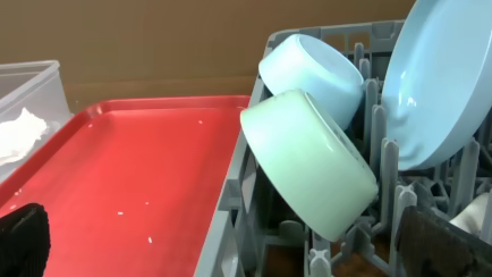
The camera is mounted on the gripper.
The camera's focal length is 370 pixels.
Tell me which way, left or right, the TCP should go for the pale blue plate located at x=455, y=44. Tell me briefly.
Looks like right.
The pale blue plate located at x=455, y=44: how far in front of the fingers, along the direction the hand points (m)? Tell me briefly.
Close to 0.240 meters.
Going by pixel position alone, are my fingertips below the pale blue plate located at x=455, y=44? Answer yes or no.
Yes.
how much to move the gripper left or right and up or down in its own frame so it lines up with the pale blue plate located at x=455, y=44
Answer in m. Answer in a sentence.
The gripper should go 0.204 meters right and 0.029 meters down.
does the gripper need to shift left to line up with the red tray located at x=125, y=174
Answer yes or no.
yes
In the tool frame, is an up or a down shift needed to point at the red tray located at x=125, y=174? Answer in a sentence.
In the end effector's frame, the vertical direction toward the red tray located at x=125, y=174 is down.
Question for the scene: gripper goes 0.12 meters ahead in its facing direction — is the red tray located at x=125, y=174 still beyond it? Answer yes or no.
yes
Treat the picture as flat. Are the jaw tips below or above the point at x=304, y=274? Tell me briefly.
The jaw tips appear above the point at x=304, y=274 in the picture.
